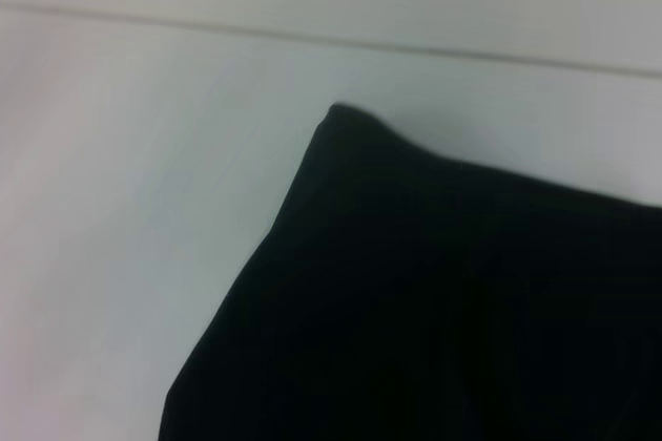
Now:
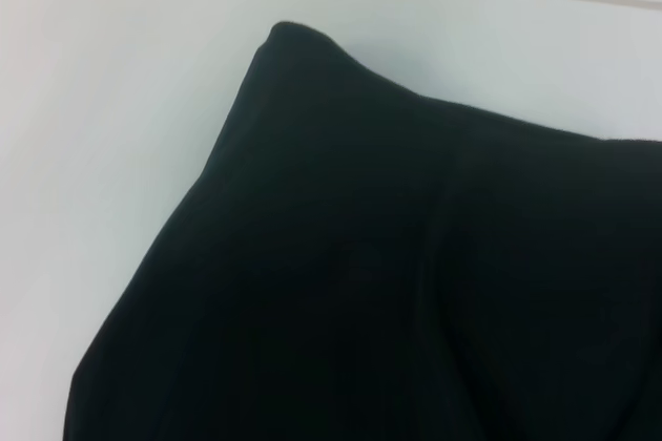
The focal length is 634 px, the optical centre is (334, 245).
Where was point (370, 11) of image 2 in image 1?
[420, 77]
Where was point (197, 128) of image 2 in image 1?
[269, 183]
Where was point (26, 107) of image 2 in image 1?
[129, 164]
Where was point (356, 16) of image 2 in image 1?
[408, 82]
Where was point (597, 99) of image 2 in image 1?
[623, 157]
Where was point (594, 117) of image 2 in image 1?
[620, 174]
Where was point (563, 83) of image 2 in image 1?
[593, 143]
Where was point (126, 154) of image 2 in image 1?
[210, 205]
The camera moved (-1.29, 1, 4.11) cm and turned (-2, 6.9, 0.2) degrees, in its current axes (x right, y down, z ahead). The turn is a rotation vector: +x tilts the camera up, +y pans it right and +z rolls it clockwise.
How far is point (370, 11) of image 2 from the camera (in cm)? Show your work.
Match in image 1: (420, 77)
Lens distortion: small
Without the rotation = (420, 77) rotated by (2, -6.9, -0.2) degrees = (343, 55)
Disparity in y = 55 - 11 = 44 px
Pixels from centre = 55 - 245 = -190 px
Depth = (focal length * move down - pixels from centre * move ahead) / disparity = (634 * 1 - (-190) * 4.11) / 44 = (634 - (-780.9)) / 44 = 1414.9 / 44 = 32.2 cm
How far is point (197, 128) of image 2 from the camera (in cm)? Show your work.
Match in image 1: (269, 183)
Lens distortion: small
Without the rotation = (269, 183) rotated by (2, -6.9, -0.2) degrees = (190, 159)
Disparity in y = 159 - 128 = 31 px
Pixels from centre = 159 - 245 = -86 px
Depth = (focal length * move down - pixels from centre * move ahead) / disparity = (634 * 1 - (-86) * 4.11) / 31 = (634 - (-353.46)) / 31 = 987.46 / 31 = 31.9 cm
